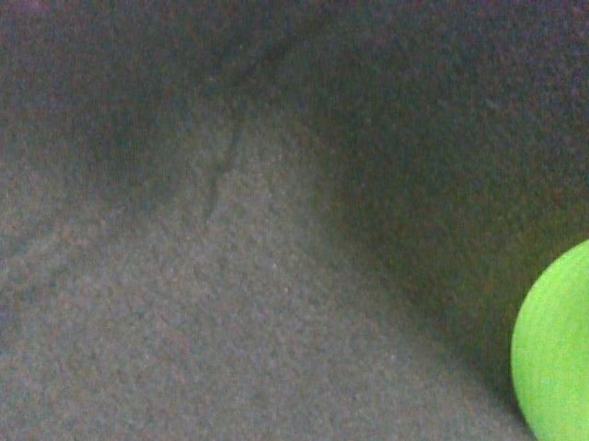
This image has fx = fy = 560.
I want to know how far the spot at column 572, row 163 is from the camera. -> ~5in.
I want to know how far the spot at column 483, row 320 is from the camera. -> ~5in.
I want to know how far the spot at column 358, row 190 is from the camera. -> ~5in.
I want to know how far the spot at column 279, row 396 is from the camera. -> ~5in.
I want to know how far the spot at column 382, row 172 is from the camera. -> ~5in.
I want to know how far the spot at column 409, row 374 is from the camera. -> ~5in.
